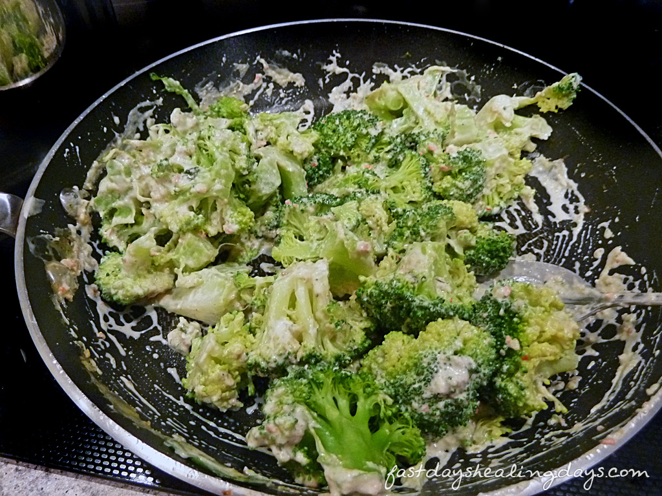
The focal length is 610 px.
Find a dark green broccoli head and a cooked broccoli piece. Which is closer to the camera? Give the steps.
Dark green broccoli head: at (338, 423), depth ≈ 21.7 cm
Cooked broccoli piece: at (525, 346), depth ≈ 23.8 cm
Compare the depths: 21.7 < 23.8
Closer to the camera: dark green broccoli head
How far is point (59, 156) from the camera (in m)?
0.28
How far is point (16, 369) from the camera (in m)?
0.26
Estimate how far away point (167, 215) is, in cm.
26.9
